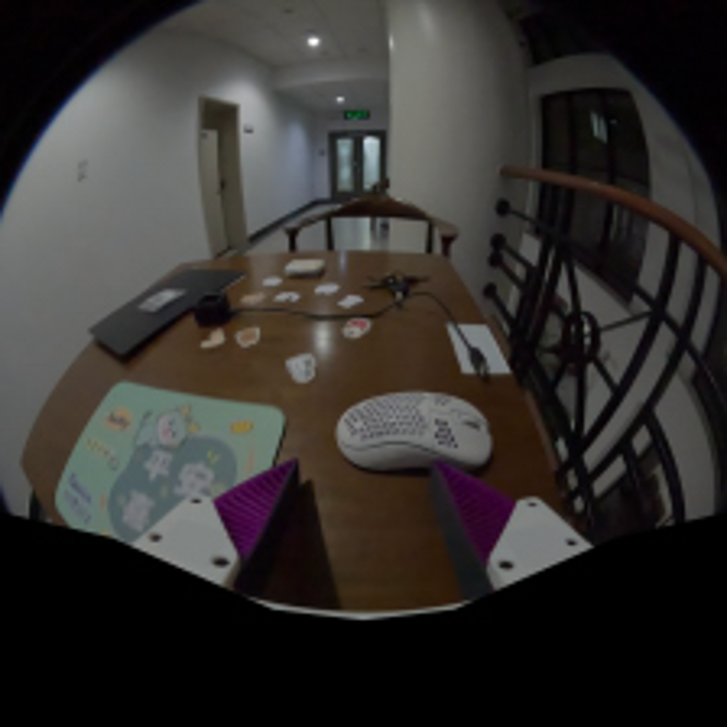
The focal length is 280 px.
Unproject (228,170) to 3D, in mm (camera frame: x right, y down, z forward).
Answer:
(-1726, -2452, 2679)

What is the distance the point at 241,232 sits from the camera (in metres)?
3.302

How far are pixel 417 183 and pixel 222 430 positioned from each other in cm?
151.4

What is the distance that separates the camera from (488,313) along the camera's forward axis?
1557 mm

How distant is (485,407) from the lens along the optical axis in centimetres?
25.3

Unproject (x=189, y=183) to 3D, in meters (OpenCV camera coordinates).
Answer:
(-1.687, -1.735, 1.920)

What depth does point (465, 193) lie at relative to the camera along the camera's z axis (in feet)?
3.801

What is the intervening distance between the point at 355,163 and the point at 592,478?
7092mm

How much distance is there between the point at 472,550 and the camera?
0.075 meters

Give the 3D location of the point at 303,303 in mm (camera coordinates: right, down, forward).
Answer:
(-91, -89, 417)

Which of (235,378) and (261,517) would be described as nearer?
(261,517)

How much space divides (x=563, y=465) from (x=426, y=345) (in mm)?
716

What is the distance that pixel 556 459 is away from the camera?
0.867 metres

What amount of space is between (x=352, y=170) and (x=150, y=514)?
23.553 ft

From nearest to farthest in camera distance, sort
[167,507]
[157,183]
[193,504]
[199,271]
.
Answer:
[193,504]
[167,507]
[199,271]
[157,183]

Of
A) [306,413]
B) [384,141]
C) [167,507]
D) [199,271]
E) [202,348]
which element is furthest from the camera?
[384,141]

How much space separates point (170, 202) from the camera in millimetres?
1754

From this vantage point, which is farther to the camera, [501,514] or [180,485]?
[180,485]

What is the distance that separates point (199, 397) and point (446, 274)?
1.543 ft

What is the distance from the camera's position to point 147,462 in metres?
0.188

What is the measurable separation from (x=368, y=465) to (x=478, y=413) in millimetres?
105

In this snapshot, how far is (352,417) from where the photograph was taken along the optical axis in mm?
227
